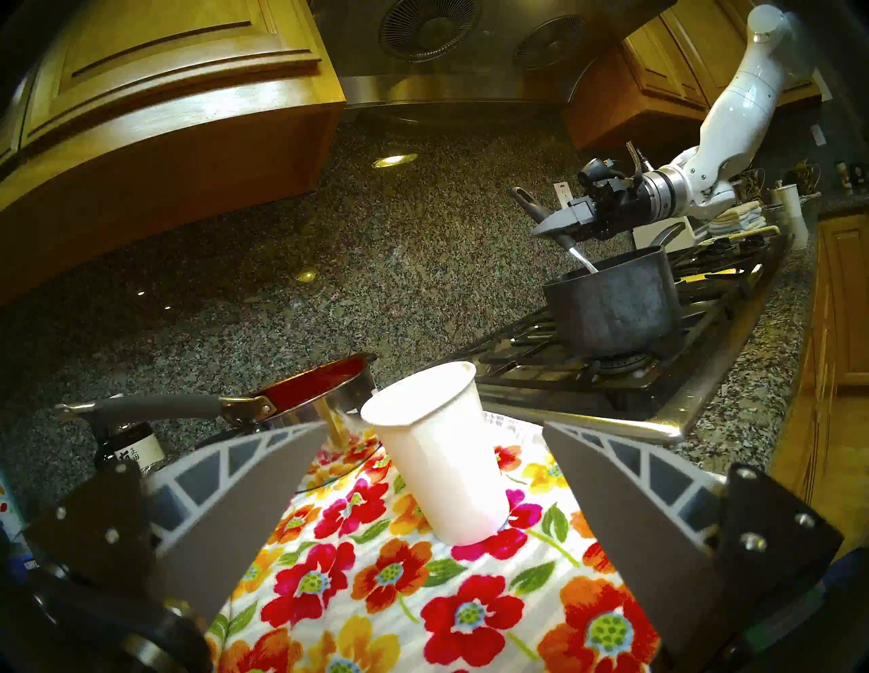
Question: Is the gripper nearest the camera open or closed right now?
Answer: The gripper is open.

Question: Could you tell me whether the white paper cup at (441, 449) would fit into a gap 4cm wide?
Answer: No

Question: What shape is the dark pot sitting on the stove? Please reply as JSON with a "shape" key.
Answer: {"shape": "cylindrical"}

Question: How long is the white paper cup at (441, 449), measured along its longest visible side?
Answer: 12.8cm

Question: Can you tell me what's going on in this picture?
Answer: In a kitchen with granite surfaces and wooden cabinets, a gripper faces a white cup on a floral cloth while a white robot arm reaches over a dark pot on the stove.

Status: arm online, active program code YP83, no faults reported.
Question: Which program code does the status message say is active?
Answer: YP83

